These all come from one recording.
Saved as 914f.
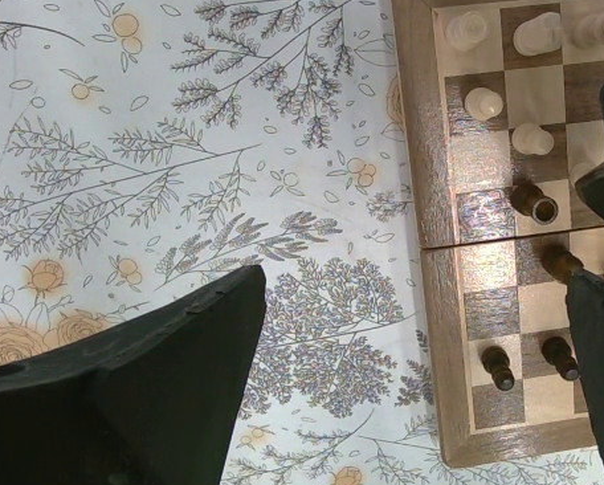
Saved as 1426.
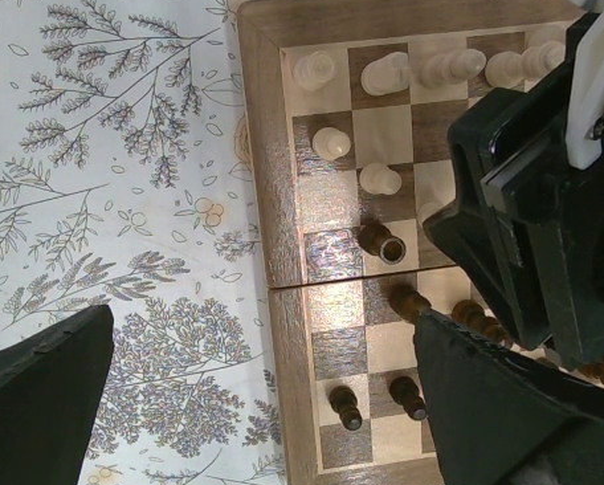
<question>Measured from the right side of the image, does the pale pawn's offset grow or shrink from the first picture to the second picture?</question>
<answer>grow</answer>
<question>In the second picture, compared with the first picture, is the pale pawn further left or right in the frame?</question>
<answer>left</answer>
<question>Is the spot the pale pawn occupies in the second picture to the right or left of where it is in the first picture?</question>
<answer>left</answer>
